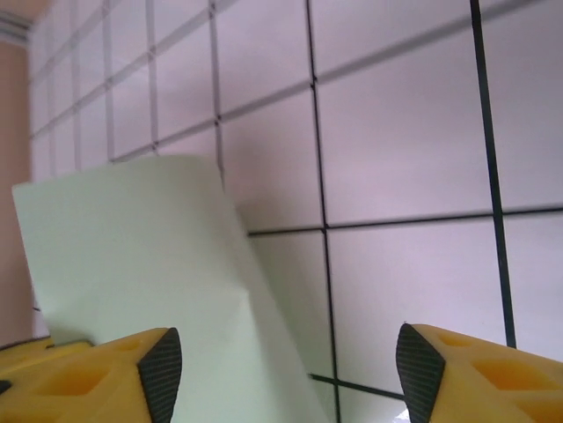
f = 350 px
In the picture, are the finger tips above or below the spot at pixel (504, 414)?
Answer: above
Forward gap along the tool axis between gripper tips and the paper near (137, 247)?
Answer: 7.9 cm
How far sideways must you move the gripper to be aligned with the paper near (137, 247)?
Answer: 7.4 cm left
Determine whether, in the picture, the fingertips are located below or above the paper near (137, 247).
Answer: below
